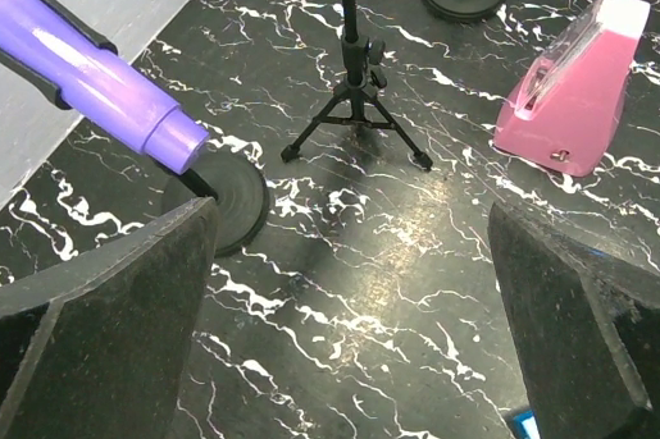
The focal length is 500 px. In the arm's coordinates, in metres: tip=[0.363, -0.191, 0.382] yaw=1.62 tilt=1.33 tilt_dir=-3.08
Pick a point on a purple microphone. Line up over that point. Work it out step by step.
Purple microphone: pixel (22, 28)
Going straight down, the gripper lands at: (374, 340)
Error right in the image ≈ -0.152 m
Error up in the image ≈ 0.099 m
Image right, in the arm's axes = (cos(yaw), sin(yaw)) = (cos(1.62), sin(1.62)) = (-0.049, 0.999)
Image up, in the arm's axes = (-sin(yaw), cos(yaw)) = (-0.999, -0.049)
Move = error right · image right + error up · image up = -0.152 · (-0.049, 0.999) + 0.099 · (-0.999, -0.049) = (-0.091, -0.157) m
New position = tip + move = (0.363, -0.191) + (-0.091, -0.157) = (0.272, -0.348) m
Distance to move = √((-0.091)² + (-0.157)²) = 0.181 m
Lined up before the move (within 0.02 m)? 0.181 ≥ 0.02, so no
